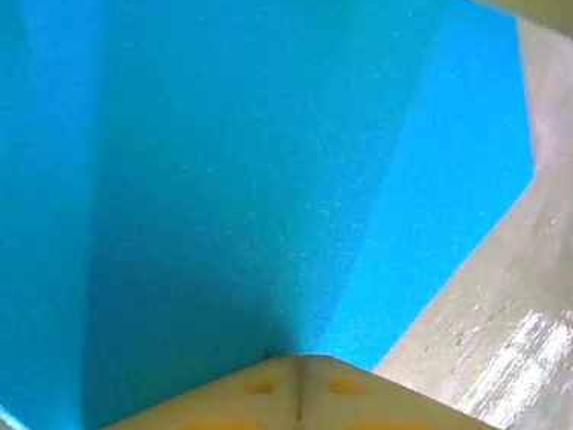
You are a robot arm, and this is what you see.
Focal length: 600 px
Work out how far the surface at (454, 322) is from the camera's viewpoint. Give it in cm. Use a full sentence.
The surface at (454, 322) appears at a camera distance of 12.8 cm.
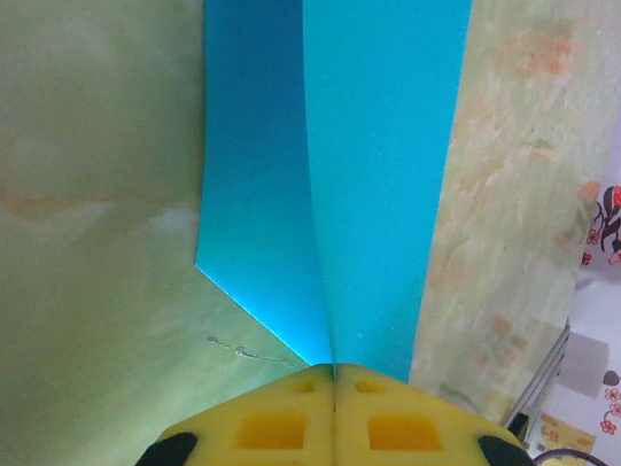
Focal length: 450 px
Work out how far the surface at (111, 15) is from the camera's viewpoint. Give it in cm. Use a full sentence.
The surface at (111, 15) appears at a camera distance of 7.2 cm.
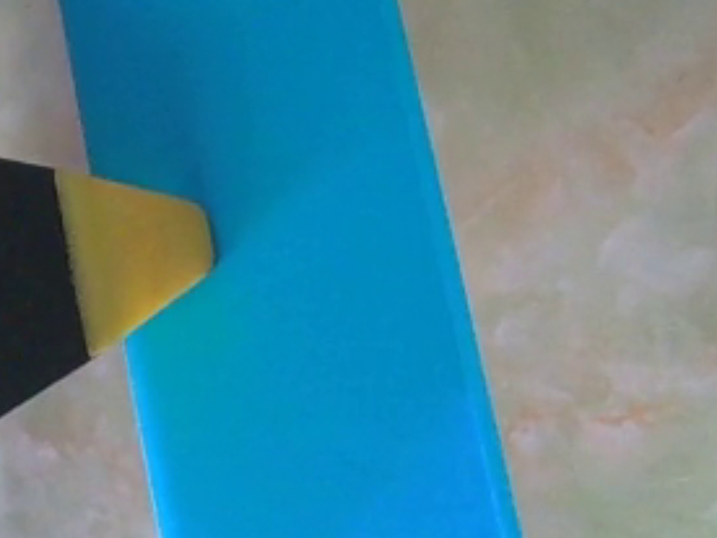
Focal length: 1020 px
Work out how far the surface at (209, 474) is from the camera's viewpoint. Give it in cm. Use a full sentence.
The surface at (209, 474) appears at a camera distance of 23.1 cm.
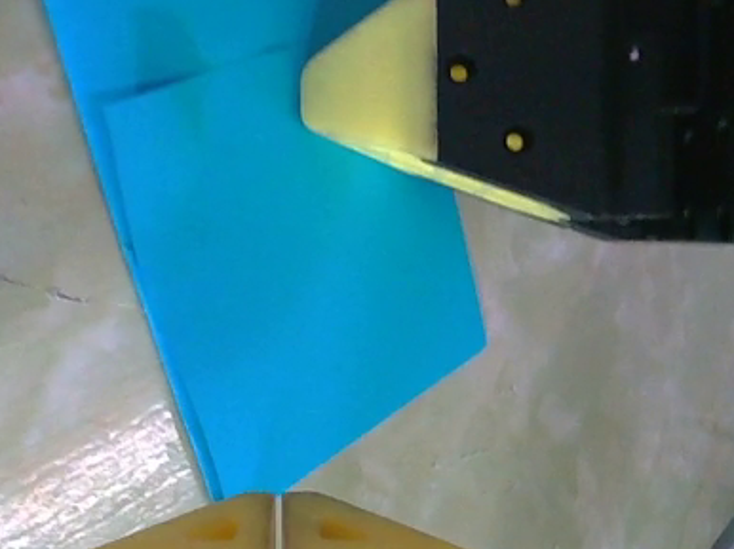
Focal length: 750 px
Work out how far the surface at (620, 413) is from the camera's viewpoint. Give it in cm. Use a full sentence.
The surface at (620, 413) appears at a camera distance of 28.3 cm.
